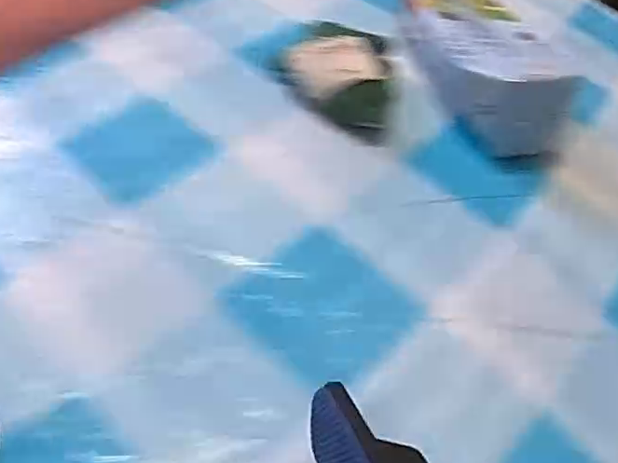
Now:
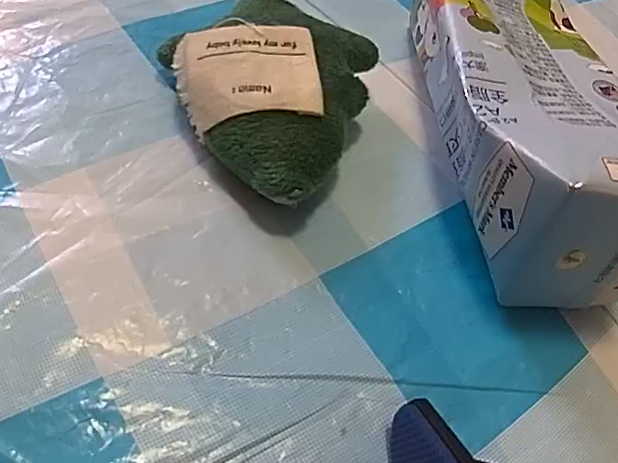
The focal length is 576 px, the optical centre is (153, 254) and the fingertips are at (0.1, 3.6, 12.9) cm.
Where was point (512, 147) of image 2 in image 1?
[479, 73]
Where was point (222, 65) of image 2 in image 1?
[321, 61]
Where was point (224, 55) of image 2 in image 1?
[321, 55]
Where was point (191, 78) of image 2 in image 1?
[304, 72]
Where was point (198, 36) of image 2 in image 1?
[297, 48]
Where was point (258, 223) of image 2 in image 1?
[363, 141]
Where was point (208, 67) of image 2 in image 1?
[313, 63]
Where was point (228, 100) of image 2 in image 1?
[331, 79]
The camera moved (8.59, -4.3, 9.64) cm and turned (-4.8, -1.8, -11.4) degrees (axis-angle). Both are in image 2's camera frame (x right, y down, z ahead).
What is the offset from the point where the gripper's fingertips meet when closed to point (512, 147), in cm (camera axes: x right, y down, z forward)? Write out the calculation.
Match in image 1: (479, 73)
Lens distortion: too large to triangulate
Estimated depth ≈ 10.5 cm
Right of the camera ≈ 7.7 cm
Down from the camera ≈ -2.3 cm
From the fingertips = (right, down, depth) - fingertips = (7.7, -2.3, 10.5) - (0.1, 3.6, 12.9) = (7.6, -5.9, -2.4) cm
Would closing now pinch that exact spot? no
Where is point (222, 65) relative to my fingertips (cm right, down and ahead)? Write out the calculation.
Match in image 1: (321, 61)
Lens distortion: too large to triangulate
Estimated depth ≈ 14.0 cm
Right of the camera ≈ 1.7 cm
Down from the camera ≈ -4.8 cm
From the fingertips = (right, down, depth) - fingertips = (1.7, -4.8, 14.0) - (0.1, 3.6, 12.9) = (1.6, -8.4, 1.1) cm
Would closing now pinch that exact spot? no
